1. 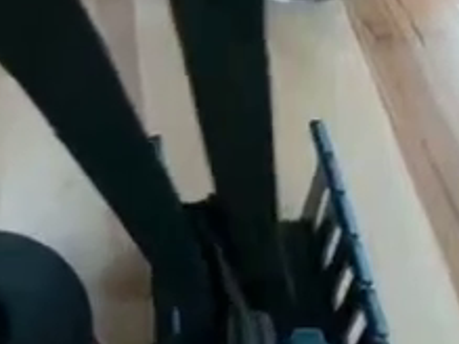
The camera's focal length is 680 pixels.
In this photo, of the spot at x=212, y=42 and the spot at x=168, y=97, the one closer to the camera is the spot at x=212, y=42.
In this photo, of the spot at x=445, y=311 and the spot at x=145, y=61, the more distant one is the spot at x=145, y=61.
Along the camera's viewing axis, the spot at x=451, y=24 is 11.6 inches out.
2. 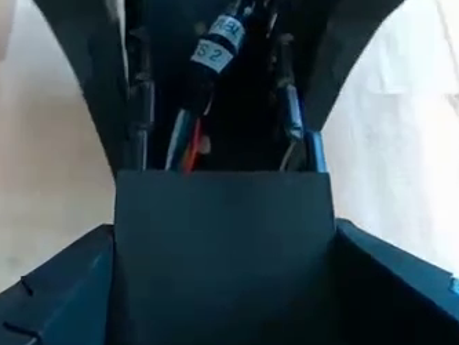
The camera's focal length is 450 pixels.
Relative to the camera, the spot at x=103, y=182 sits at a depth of 6.1 inches.
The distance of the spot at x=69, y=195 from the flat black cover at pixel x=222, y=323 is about 3.4 inches.
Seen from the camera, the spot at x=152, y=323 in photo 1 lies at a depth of 7.9 inches.
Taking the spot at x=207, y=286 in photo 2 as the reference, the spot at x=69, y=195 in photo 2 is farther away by 2.3 inches.
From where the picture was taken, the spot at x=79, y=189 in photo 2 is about 6.0 inches away.
